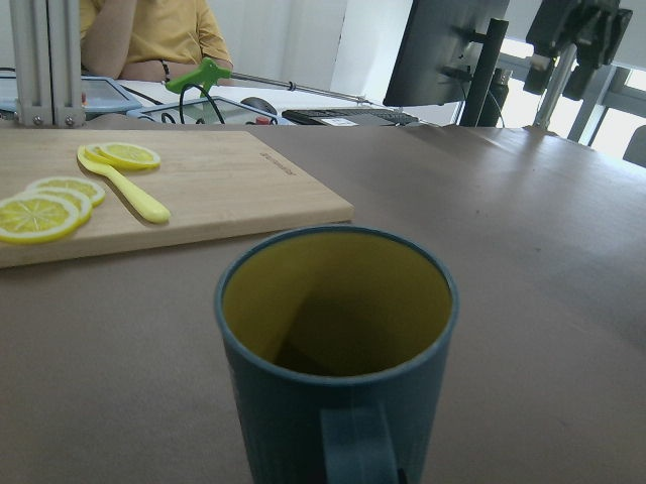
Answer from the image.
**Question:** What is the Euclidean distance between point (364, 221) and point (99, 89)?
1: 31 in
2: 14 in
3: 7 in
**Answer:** 1

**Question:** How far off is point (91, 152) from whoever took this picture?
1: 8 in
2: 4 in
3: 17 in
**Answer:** 3

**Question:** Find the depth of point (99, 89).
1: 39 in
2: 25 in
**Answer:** 1

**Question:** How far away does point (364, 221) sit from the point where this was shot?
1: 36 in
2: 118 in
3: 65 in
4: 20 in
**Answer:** 4

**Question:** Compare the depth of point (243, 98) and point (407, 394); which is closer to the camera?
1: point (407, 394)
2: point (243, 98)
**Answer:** 1

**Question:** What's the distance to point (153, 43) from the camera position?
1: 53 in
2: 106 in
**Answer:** 1

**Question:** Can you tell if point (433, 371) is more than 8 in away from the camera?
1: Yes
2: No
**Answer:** 2

